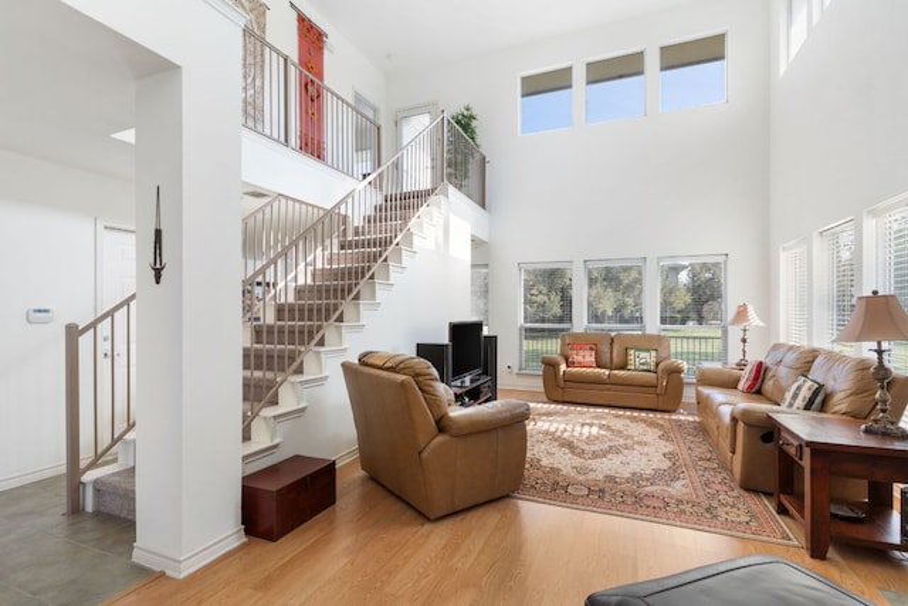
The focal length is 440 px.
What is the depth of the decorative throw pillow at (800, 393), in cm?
321.1
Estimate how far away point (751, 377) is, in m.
4.344
